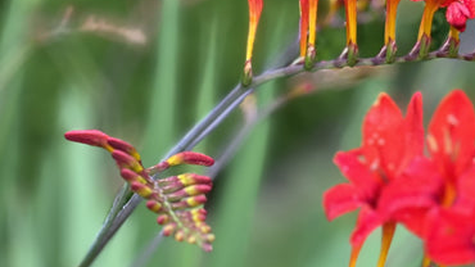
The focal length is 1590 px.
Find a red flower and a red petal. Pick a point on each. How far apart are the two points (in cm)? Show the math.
Red flower: at (375, 170), depth ≈ 40.8 cm
Red petal: at (453, 130), depth ≈ 40.2 cm
Offset in the image plane ≈ 2.2 cm
Depth offset = 40.8 − 40.2 = 0.6 cm
Distance = √(offset in the image plane² + depth offset²) = √(2.2² + 0.6²) = 2.3 cm
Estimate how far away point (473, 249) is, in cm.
38.5
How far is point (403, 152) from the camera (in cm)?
41.0
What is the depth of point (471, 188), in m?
0.395
